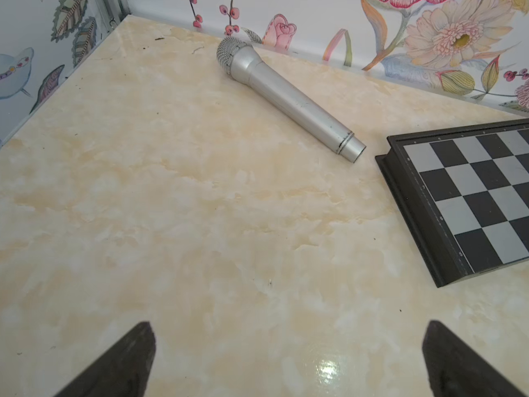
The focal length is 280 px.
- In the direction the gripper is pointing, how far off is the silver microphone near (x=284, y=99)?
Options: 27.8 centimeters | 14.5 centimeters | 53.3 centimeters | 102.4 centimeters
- 27.8 centimeters
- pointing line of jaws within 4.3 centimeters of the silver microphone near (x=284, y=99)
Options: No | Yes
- Yes
